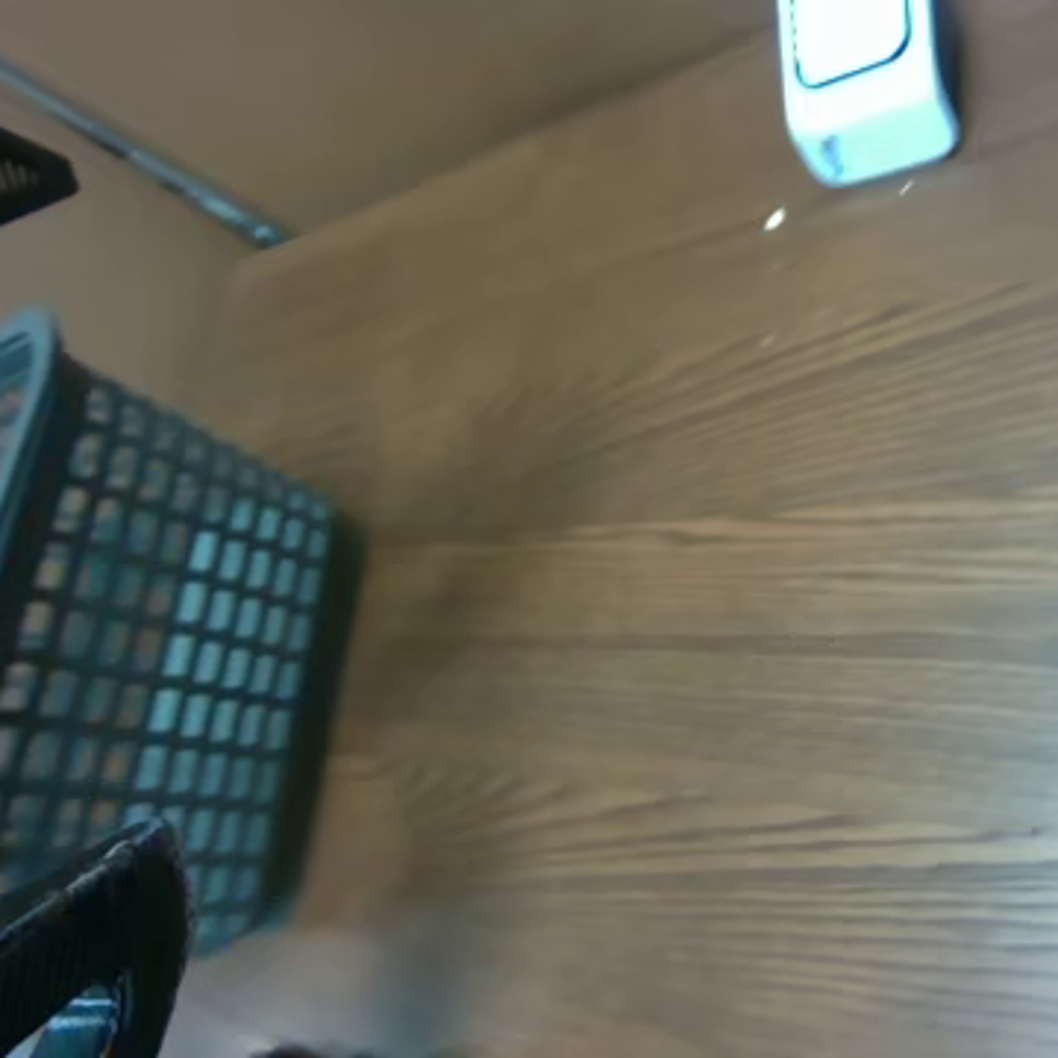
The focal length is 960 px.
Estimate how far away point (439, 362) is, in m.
0.804
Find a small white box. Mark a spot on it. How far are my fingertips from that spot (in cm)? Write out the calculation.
Where the fingertips would meet: pixel (644, 874), depth: about 9.5 cm
Small white box: pixel (874, 127), depth: about 54.9 cm
Forward = object depth - fingertip depth = 54.9 - 9.5 = 45.4 cm
Right of the fingertips: about 13.2 cm
Down from the fingertips: about -26.4 cm
Straight-line distance = sqrt(forward^2 + right^2 + down^2) = sqrt(45.4^2 + 13.2^2 + (-26.4)^2) = 54.2 cm
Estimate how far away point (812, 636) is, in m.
0.516
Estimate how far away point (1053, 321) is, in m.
0.490
